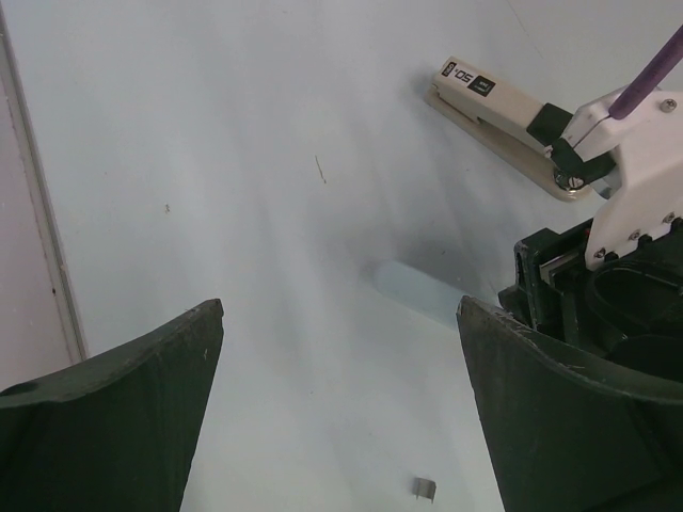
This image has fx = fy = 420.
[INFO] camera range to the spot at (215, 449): 345 millimetres
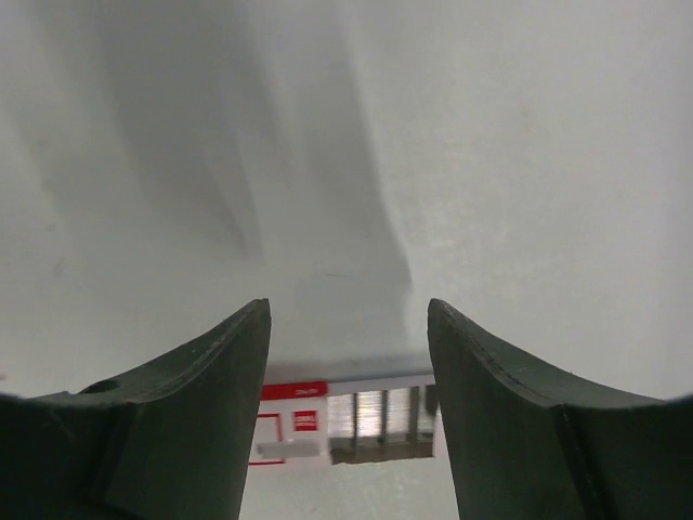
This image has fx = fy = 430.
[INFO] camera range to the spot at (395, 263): 162 millimetres
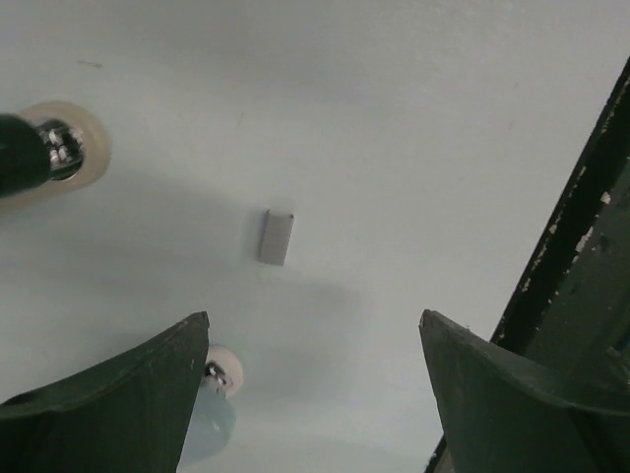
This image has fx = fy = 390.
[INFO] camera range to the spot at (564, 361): 241 millimetres
